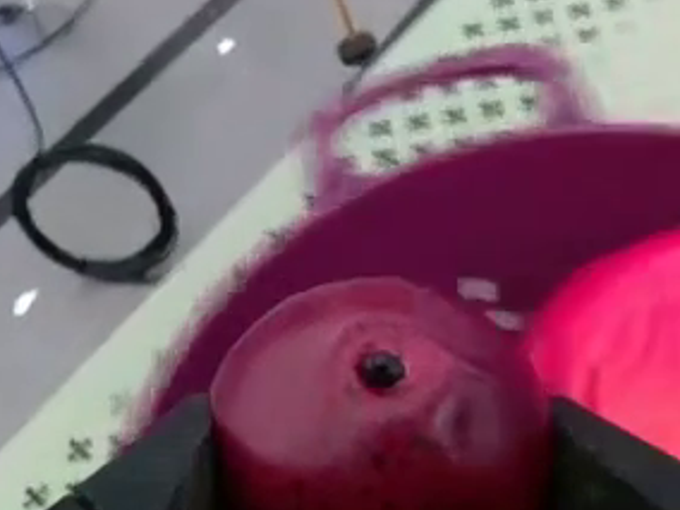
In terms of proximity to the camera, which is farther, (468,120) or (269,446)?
(468,120)

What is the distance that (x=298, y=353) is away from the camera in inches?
3.69

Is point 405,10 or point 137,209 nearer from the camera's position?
point 137,209

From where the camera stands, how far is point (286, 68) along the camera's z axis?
5.460 ft

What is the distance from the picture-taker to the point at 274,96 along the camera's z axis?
1628 millimetres

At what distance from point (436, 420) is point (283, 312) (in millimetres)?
25

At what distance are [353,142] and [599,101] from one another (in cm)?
7.2

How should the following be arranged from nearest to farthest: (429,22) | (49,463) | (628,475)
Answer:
(628,475)
(49,463)
(429,22)

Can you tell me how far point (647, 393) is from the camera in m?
0.12

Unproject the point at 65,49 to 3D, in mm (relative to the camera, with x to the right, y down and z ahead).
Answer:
(-653, -488, 1837)

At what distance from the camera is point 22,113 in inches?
68.64

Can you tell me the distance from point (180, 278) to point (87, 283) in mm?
1315

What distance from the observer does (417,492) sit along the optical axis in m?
0.09

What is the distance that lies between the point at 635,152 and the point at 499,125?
0.10m

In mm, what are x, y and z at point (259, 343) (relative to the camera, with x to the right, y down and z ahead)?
(-10, 11, 97)

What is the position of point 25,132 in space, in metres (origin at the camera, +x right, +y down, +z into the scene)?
(-0.702, -0.271, 1.708)

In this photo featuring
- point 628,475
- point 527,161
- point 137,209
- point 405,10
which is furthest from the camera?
point 405,10

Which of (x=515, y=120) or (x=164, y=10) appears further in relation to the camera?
(x=164, y=10)

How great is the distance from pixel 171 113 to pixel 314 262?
158.9 cm

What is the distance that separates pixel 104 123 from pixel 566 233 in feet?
5.46

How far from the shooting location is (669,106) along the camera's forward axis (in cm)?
22.4

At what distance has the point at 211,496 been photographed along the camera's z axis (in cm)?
9.1

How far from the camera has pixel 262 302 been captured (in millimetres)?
136
